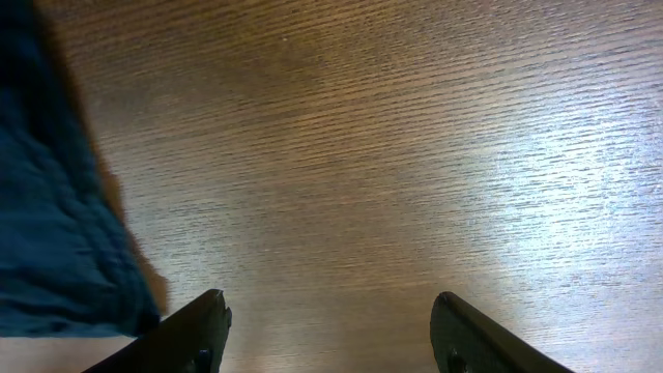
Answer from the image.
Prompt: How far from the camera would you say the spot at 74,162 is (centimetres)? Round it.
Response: 17cm

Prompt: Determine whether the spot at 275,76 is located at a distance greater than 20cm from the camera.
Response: No

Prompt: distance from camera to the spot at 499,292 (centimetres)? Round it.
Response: 19cm

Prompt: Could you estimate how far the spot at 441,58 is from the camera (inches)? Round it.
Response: 5in

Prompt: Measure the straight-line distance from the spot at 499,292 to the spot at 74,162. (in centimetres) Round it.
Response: 24cm

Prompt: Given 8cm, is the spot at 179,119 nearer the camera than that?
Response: No

